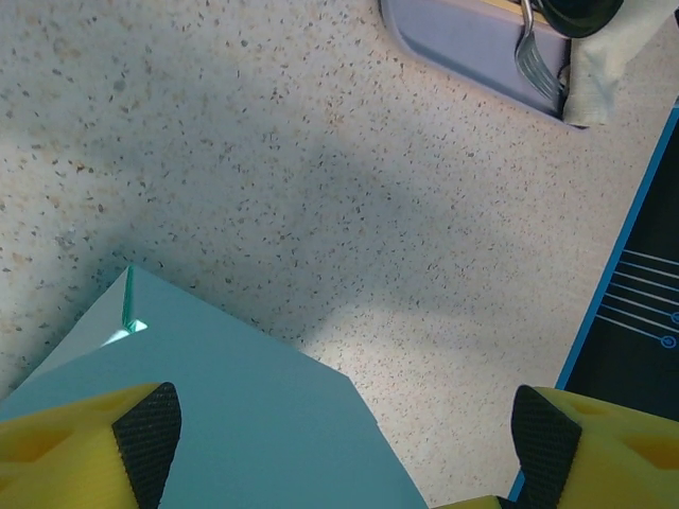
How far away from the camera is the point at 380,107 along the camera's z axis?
265 millimetres

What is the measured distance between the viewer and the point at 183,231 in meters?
0.211

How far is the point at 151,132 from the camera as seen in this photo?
189mm

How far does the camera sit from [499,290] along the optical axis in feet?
1.394

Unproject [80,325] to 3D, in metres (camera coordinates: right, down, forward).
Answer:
(-0.118, 0.032, 0.186)

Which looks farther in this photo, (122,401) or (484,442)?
(484,442)

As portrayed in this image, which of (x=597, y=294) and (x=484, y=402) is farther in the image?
(x=597, y=294)

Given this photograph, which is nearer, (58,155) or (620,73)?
(58,155)

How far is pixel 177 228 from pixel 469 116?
0.765ft

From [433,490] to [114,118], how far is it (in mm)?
481

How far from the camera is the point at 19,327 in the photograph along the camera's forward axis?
179 mm

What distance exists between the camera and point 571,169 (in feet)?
1.462

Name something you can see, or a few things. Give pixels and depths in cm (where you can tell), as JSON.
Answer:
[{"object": "fork", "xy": [536, 58], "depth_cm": 33.7}, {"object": "teal panel", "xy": [233, 424]}]

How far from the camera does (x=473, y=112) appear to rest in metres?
0.322

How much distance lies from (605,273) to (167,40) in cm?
66.3

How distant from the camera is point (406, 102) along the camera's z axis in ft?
0.909

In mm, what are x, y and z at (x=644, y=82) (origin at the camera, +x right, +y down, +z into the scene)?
(370, -208, 496)

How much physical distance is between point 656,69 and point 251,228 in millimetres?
560
